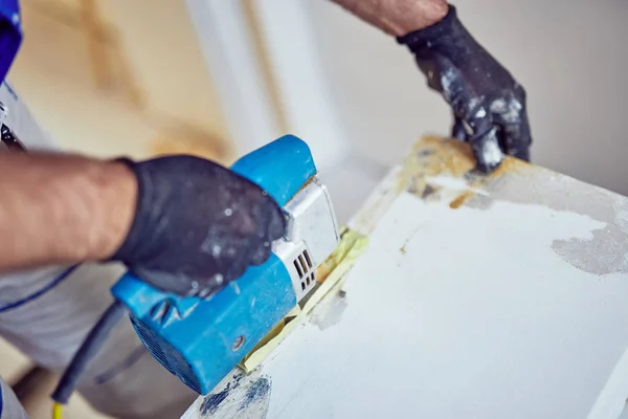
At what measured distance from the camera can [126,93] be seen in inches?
83.1

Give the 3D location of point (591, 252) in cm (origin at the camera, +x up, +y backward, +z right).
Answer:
(-6, -77, 36)

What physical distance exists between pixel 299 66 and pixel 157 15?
0.51m

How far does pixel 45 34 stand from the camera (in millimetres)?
2096

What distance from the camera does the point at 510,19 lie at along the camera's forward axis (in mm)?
1078

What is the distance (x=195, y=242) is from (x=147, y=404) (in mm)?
744

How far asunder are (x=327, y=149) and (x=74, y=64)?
1088mm

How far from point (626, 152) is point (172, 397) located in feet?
3.17

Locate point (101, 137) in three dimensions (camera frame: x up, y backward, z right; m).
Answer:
(0.26, -2.12, -0.76)

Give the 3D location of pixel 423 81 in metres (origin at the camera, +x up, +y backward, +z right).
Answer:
(0.28, -1.28, 0.24)

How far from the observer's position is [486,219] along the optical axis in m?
0.85

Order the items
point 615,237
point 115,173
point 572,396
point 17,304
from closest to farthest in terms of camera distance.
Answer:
point 115,173, point 572,396, point 615,237, point 17,304

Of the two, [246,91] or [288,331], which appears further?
[246,91]

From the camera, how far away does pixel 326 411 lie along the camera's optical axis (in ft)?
2.32

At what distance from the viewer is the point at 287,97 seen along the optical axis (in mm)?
1565

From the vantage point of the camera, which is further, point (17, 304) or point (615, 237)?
point (17, 304)

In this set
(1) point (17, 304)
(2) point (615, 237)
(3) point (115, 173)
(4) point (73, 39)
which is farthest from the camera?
(4) point (73, 39)

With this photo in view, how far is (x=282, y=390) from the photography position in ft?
2.43

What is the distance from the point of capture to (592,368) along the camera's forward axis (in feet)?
2.18

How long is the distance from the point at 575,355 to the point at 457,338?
133 mm

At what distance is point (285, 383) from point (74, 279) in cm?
51

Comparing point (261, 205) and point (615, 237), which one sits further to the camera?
point (615, 237)

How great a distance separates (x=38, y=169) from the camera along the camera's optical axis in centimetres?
52
